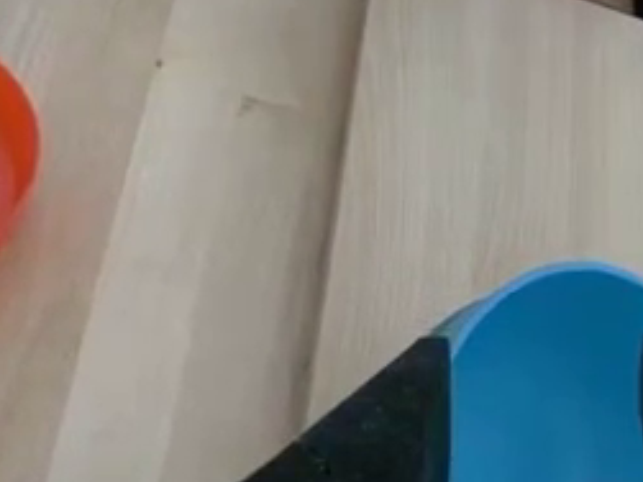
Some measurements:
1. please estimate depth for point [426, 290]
40.6 centimetres.
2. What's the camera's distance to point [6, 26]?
45.1 centimetres.
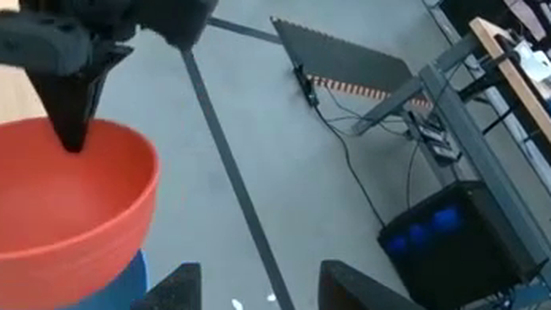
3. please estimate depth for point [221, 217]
190.0 centimetres.
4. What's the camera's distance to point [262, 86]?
258.6 centimetres.
